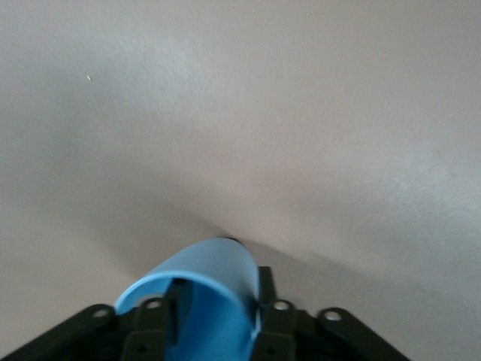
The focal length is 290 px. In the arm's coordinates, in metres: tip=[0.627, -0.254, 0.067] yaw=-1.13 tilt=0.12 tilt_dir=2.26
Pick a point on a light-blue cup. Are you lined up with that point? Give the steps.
Light-blue cup: pixel (210, 278)
Going straight down, the gripper lands at: (239, 254)
Gap right in the image ~ -0.002 m
Gap up in the image ~ 0.020 m (as if seen from straight overhead; perspective puts the point's pixel below the landing spot)
Image right, in the arm's axes = (cos(yaw), sin(yaw)) = (cos(-1.13), sin(-1.13)) = (0.427, -0.904)
Image up, in the arm's axes = (-sin(yaw), cos(yaw)) = (0.904, 0.427)
Move = gap right * image right + gap up * image up = -0.002 * (0.427, -0.904) + 0.020 * (0.904, 0.427) = (0.017, 0.010) m
Goal = tip + move = (0.627, -0.254) + (0.017, 0.010) = (0.644, -0.244) m
Distance to move = sqrt(0.017**2 + 0.010**2) = 0.01972 m
Lined up (within 0.02 m)? 0.01972 < 0.02, so yes
